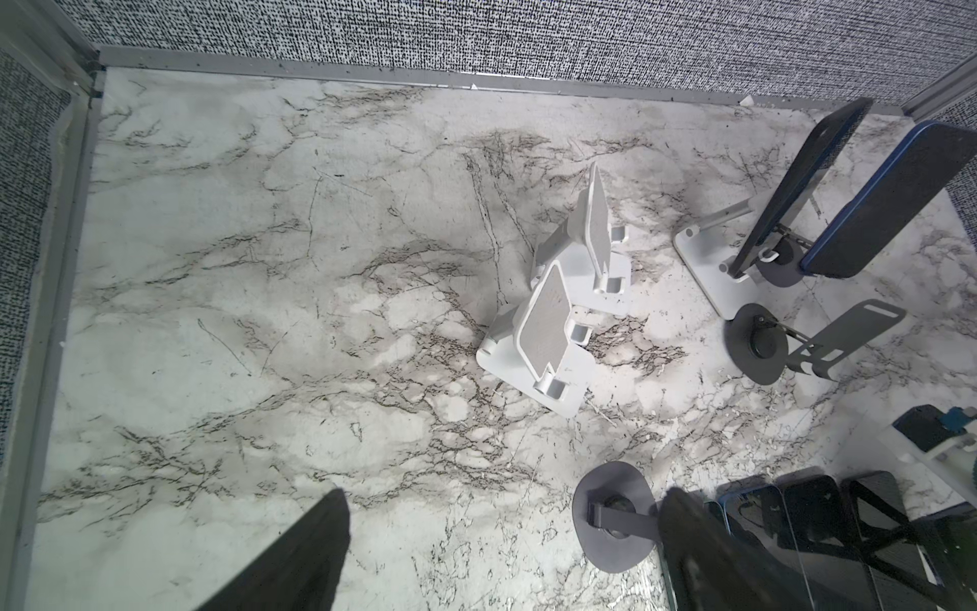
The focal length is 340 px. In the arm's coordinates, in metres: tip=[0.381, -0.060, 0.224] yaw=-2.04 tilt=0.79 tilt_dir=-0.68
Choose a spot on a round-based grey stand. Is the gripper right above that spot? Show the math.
Round-based grey stand: pixel (626, 495)
Where the gripper would land: (448, 453)
Error right in the image ≈ 0.032 m
Error up in the image ≈ 0.004 m
Image right, in the arm's axes = (cos(yaw), sin(yaw)) = (cos(-2.04), sin(-2.04)) = (-0.452, -0.892)
Image up, in the arm's axes = (-sin(yaw), cos(yaw)) = (0.892, -0.452)
Move = error right × image right + error up × image up = 0.032 × (-0.452, -0.892) + 0.004 × (0.892, -0.452) = (-0.011, -0.030) m
Goal = tip + move = (0.381, -0.060) + (-0.011, -0.030) = (0.370, -0.090) m
Distance to move = √((-0.011)² + (-0.030)²) = 0.032 m
Lined up (within 0.02 m)? 0.032 ≥ 0.02, so no
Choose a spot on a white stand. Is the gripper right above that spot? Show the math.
White stand: pixel (530, 351)
Where the gripper would land: (448, 453)
Error right in the image ≈ 0.047 m
Error up in the image ≈ 0.066 m
Image right, in the arm's axes = (cos(yaw), sin(yaw)) = (cos(-2.04), sin(-2.04)) = (-0.452, -0.892)
Image up, in the arm's axes = (-sin(yaw), cos(yaw)) = (0.892, -0.452)
Move = error right × image right + error up × image up = 0.047 × (-0.452, -0.892) + 0.066 × (0.892, -0.452) = (0.038, -0.072) m
Goal = tip + move = (0.381, -0.060) + (0.038, -0.072) = (0.419, -0.132) m
Distance to move = √(0.038² + (-0.072)²) = 0.081 m
Lined up (within 0.02 m)? 0.081 ≥ 0.02, so no
